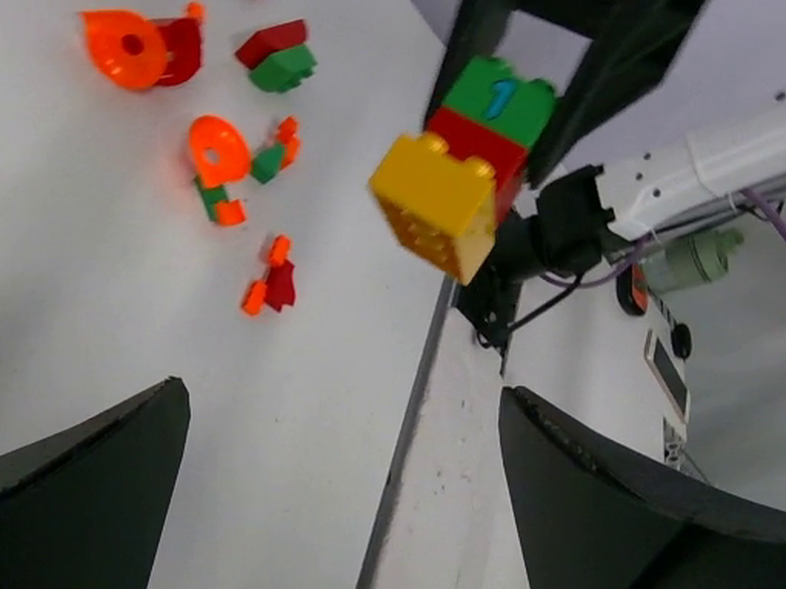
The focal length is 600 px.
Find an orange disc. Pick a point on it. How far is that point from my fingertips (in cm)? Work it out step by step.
Where the fingertips would meet: pixel (341, 395), depth ≈ 14.9 cm
Orange disc: pixel (126, 46), depth ≈ 37.9 cm
Ahead = object depth − fingertip depth = 37.9 − 14.9 = 23.0 cm
Right of the fingertips ≈ -14.6 cm
Down from the fingertips ≈ -19.3 cm
Total distance = √(ahead² + right² + down²) = √(23.0² + (-14.6)² + (-19.3)²) = 33.4 cm
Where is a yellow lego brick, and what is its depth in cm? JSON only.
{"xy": [434, 197], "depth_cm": 16.9}
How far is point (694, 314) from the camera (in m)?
1.151
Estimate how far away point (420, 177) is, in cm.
17.1
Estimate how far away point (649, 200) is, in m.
0.510
